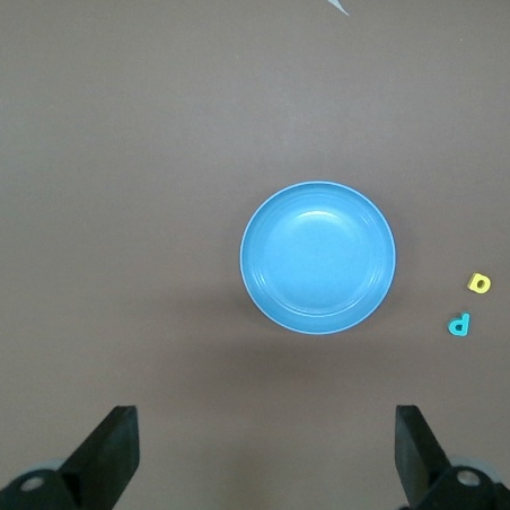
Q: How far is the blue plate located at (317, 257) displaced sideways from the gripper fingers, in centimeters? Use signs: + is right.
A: +3.8
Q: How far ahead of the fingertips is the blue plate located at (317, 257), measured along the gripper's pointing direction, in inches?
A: 16.2
